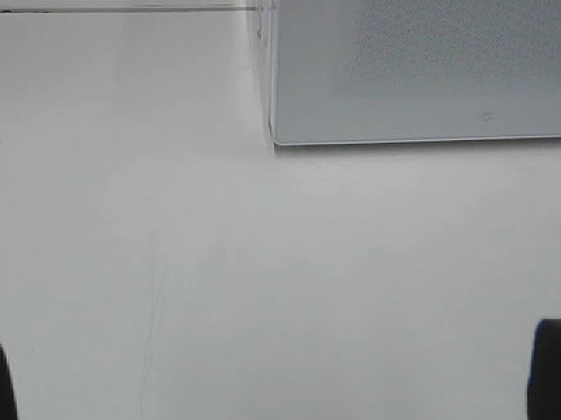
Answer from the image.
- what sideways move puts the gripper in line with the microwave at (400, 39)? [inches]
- 3.8 inches right
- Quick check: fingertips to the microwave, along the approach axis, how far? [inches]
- 15.0 inches
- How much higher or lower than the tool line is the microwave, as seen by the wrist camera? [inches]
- 1.1 inches up
